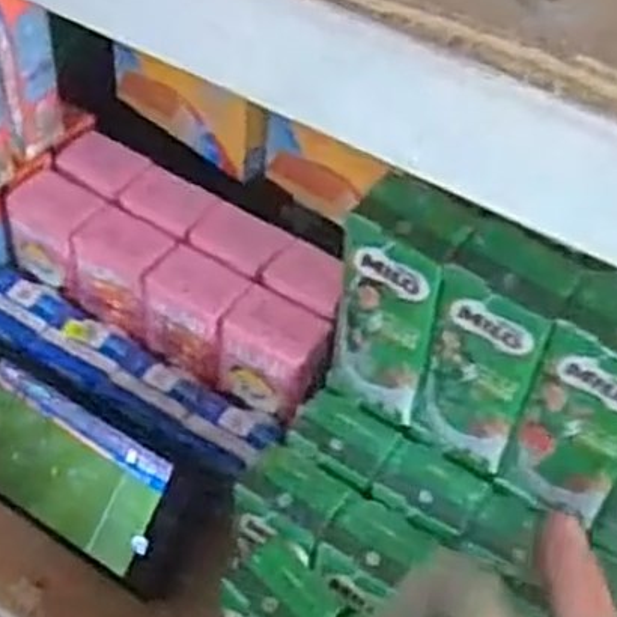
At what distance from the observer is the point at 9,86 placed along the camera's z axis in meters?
0.586

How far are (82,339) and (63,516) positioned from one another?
100mm

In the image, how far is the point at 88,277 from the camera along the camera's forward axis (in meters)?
0.604

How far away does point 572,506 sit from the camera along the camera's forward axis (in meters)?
0.483

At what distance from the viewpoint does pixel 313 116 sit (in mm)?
224

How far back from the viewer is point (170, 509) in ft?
1.882

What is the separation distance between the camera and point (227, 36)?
0.729 ft

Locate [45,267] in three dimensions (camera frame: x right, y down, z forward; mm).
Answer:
(-157, -25, 630)

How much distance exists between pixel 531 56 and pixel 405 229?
0.798ft

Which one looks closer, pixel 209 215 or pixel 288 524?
pixel 288 524

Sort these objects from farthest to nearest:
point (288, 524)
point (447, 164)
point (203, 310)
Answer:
point (203, 310)
point (288, 524)
point (447, 164)

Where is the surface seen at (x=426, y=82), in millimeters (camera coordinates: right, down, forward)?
(23, -44, 207)

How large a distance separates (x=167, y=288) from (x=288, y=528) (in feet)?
0.528

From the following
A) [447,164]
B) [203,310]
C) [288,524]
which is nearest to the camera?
[447,164]

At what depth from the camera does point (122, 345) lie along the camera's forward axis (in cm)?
60.2

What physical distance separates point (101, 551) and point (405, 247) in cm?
26.3

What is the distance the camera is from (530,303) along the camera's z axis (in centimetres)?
42.2

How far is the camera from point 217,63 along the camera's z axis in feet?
0.744

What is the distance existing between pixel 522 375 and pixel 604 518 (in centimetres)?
9.1

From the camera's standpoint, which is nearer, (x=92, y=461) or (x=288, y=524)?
(x=288, y=524)

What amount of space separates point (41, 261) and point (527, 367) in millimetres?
319

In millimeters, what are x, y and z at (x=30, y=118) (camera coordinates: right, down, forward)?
(-161, -110, 608)

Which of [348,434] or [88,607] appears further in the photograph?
[88,607]
